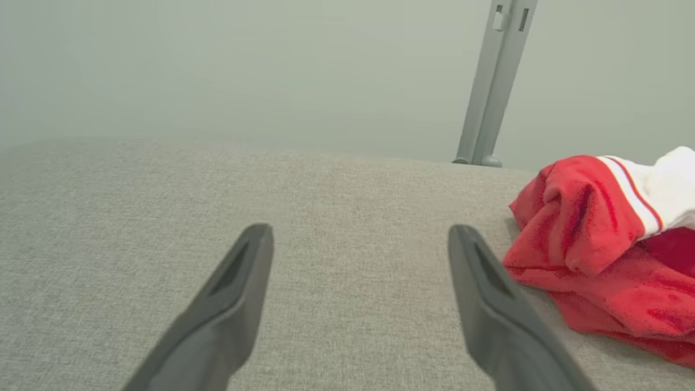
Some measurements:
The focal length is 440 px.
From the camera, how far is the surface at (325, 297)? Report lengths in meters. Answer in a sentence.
The surface at (325, 297) lies at roughly 0.266 m from the camera.
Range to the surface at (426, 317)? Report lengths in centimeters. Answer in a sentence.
In camera coordinates, the surface at (426, 317) has a depth of 26.3 cm.
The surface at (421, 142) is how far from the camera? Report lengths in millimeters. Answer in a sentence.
From the viewpoint of this photo, the surface at (421, 142) is 747 mm away.
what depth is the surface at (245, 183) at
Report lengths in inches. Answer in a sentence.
Relative to the camera, the surface at (245, 183) sits at a depth of 14.6 in.
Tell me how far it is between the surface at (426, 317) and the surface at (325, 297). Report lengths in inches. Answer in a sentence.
The vector from the surface at (426, 317) to the surface at (325, 297) has a length of 2.4 in.
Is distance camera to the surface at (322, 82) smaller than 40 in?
yes
